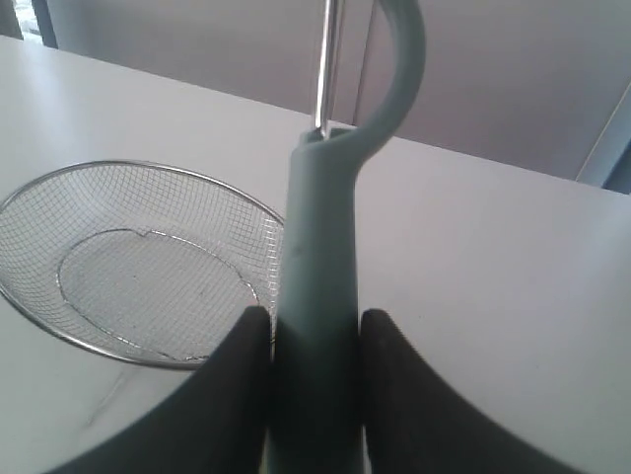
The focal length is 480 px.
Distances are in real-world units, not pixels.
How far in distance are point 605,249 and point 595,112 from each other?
1.692ft

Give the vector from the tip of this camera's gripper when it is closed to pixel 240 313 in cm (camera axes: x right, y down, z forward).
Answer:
(-7.3, 6.0, 34.8)

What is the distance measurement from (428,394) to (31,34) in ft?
5.233

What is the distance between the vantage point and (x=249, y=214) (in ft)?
1.743

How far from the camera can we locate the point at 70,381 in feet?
1.324

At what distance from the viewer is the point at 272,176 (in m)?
0.638

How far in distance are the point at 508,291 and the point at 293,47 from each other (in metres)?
0.809

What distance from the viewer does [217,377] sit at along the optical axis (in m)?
0.083

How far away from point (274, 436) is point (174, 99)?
30.12 inches

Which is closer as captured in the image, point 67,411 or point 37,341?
point 67,411

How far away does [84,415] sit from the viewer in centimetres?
38.3

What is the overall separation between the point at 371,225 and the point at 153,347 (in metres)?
0.279

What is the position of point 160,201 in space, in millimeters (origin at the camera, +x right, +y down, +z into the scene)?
(-172, -16, 546)

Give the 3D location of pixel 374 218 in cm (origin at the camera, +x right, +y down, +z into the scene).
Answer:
(7.3, 0.3, 59.4)

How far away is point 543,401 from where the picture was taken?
1.396 ft

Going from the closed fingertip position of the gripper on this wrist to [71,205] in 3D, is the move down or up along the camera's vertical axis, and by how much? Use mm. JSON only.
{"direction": "up", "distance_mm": 45}

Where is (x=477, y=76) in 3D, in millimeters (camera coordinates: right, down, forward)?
(337, -288, 1009)

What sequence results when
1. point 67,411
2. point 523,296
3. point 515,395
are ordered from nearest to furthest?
point 67,411 < point 515,395 < point 523,296

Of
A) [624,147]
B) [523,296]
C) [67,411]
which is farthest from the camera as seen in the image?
[624,147]

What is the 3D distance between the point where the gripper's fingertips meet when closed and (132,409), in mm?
329

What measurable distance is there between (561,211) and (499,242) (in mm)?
120

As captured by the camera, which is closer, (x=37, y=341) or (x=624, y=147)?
(x=37, y=341)

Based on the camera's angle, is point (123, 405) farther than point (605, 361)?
No

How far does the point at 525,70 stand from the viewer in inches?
38.31

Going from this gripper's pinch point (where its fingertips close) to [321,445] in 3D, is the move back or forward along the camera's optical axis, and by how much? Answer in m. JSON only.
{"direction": "back", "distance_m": 0.025}

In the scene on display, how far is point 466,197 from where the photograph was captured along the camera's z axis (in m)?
0.640

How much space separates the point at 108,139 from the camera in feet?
2.204
